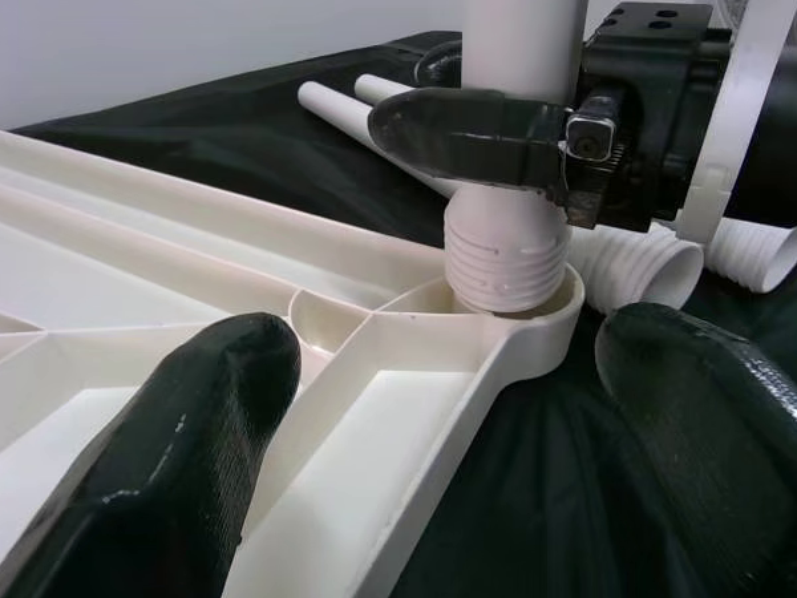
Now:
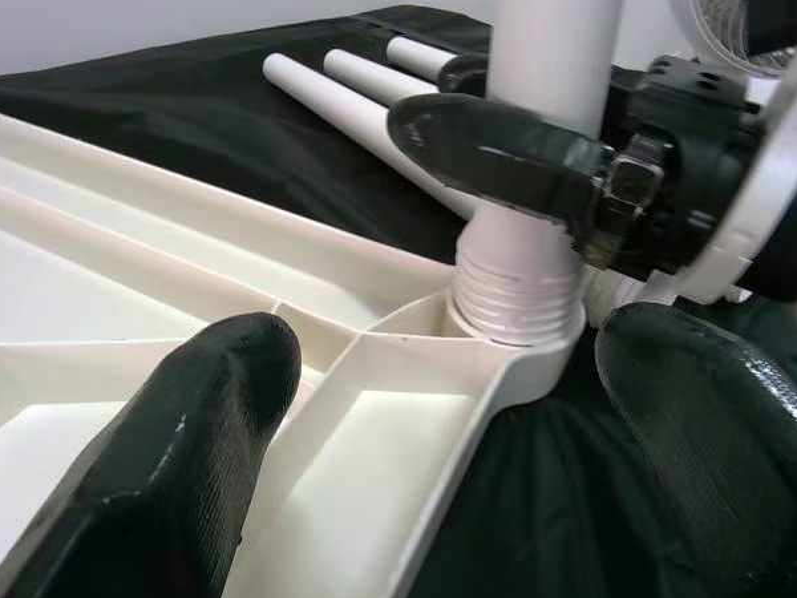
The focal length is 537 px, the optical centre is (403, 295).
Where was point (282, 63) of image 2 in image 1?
[315, 89]
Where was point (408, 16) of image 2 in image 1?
[438, 41]
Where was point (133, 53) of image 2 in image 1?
[181, 91]
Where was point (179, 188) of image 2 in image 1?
[217, 203]
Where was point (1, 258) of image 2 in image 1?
[63, 271]
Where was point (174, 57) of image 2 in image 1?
[218, 92]
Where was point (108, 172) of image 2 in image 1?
[155, 192]
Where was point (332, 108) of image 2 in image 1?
[360, 127]
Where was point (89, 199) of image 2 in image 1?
[139, 218]
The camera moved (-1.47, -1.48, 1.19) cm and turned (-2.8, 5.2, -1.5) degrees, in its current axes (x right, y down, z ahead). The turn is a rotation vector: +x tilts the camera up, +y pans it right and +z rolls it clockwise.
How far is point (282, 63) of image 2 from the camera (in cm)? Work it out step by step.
Same point in image 1: (315, 89)
Lens distortion: small
Without the rotation = (315, 89) rotated by (2.8, -5.2, 1.5) degrees = (268, 51)
Shift in x = 268 - 282 = -14 px
Pixels from centre = 268 - 403 = -135 px
Depth = (focal length * move right - pixels from centre * move ahead) / shift = (537 * (-1.47) - (-135) * 1.19) / (-14) = (-789.39 - (-160.65)) / (-14) = -628.74 / (-14) = 44.9 cm
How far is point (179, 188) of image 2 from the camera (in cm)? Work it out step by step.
Same point in image 1: (217, 203)
Lens distortion: small
Without the rotation = (217, 203) rotated by (2.8, -5.2, 1.5) degrees = (161, 166)
Shift in y = 166 - 188 = -22 px
Pixels from centre = 166 - 295 = -129 px
Depth = (focal length * move down - pixels from centre * move ahead) / shift = (537 * (-1.48) - (-129) * 1.19) / (-22) = (-794.76 - (-153.51)) / (-22) = -641.25 / (-22) = 29.1 cm
